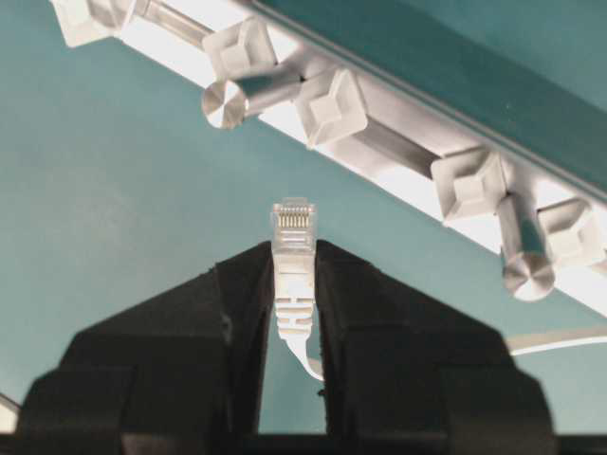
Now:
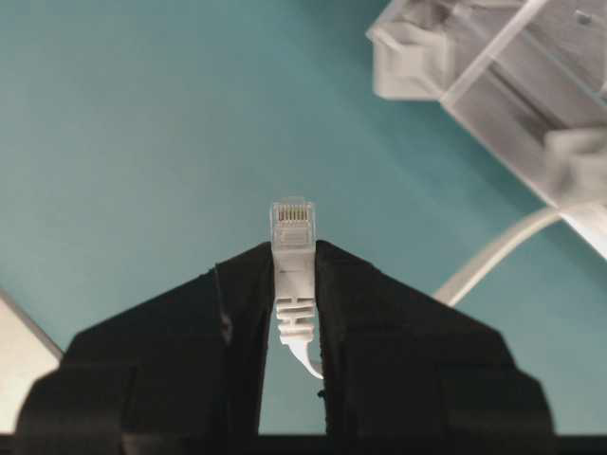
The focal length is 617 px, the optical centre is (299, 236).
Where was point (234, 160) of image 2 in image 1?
[26, 149]
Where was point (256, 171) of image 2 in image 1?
[45, 152]
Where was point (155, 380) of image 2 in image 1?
on the gripper
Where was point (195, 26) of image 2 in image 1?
out of view
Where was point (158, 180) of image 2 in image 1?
out of view
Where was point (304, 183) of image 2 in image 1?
[84, 151]
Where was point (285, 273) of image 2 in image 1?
moved
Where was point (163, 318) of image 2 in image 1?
on the gripper
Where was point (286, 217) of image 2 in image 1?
moved
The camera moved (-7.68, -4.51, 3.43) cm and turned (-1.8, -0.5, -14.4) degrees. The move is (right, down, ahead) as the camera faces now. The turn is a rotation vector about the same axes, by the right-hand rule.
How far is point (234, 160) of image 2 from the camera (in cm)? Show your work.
Same point in image 1: (26, 149)
Lens distortion: small
Without the rotation = (26, 149) rotated by (1.8, 0.5, 14.4) degrees = (63, 65)
Disparity in x = 63 - 234 = -171 px
Pixels from centre = 63 - 299 = -236 px
Depth = (focal length * move right - pixels from centre * move ahead) / disparity = (617 * (-7.68) - (-236) * 3.43) / (-171) = (-4738.56 - (-809.48)) / (-171) = -3929.08 / (-171) = 23.0 cm
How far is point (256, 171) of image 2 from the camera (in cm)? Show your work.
Same point in image 1: (45, 152)
Lens distortion: small
Without the rotation = (45, 152) rotated by (1.8, 0.5, 14.4) degrees = (81, 72)
Disparity in x = 81 - 256 = -175 px
Pixels from centre = 81 - 299 = -218 px
Depth = (focal length * move right - pixels from centre * move ahead) / disparity = (617 * (-7.68) - (-218) * 3.43) / (-175) = (-4738.56 - (-747.74)) / (-175) = -3990.82 / (-175) = 22.8 cm
